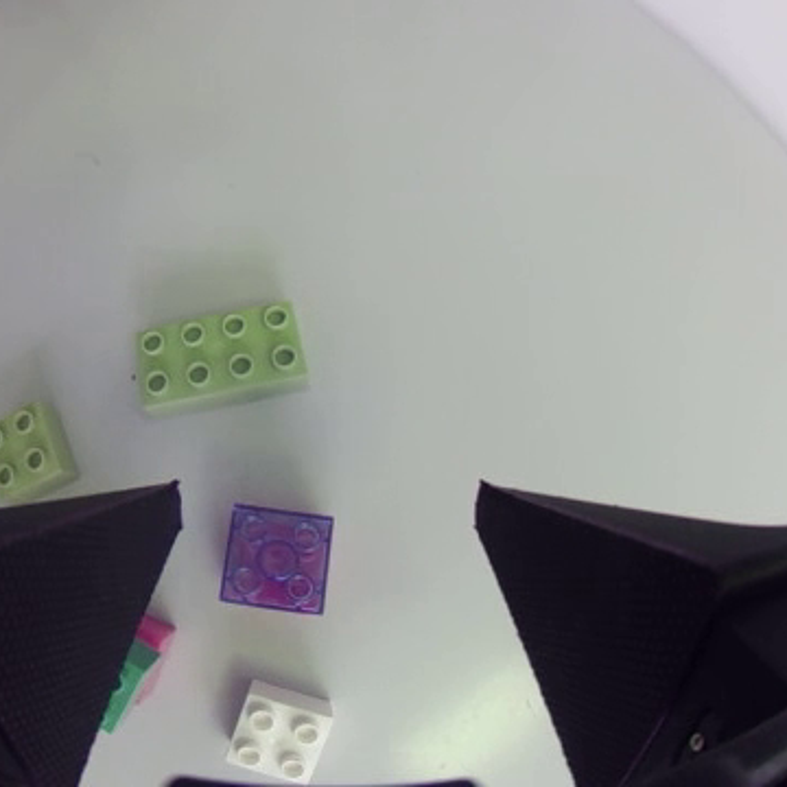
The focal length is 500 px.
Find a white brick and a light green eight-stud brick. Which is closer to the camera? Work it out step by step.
White brick: at (278, 724), depth ≈ 13.9 cm
Light green eight-stud brick: at (221, 357), depth ≈ 18.1 cm
Compare the depths: 13.9 < 18.1
Answer: white brick
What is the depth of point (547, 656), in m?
0.08
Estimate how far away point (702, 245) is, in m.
0.24
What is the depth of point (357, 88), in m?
0.26
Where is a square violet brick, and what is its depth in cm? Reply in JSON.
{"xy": [278, 556], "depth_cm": 14.0}
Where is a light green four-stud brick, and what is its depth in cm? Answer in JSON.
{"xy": [31, 447], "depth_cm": 16.4}
